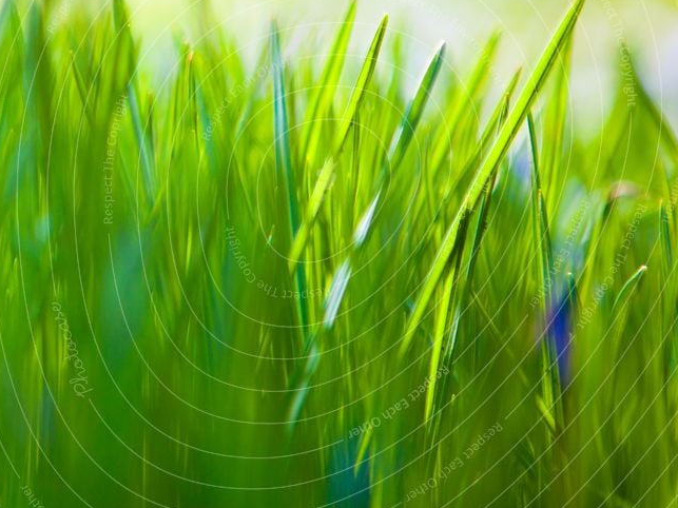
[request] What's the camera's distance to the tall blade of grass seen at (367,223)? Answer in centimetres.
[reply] 16.7
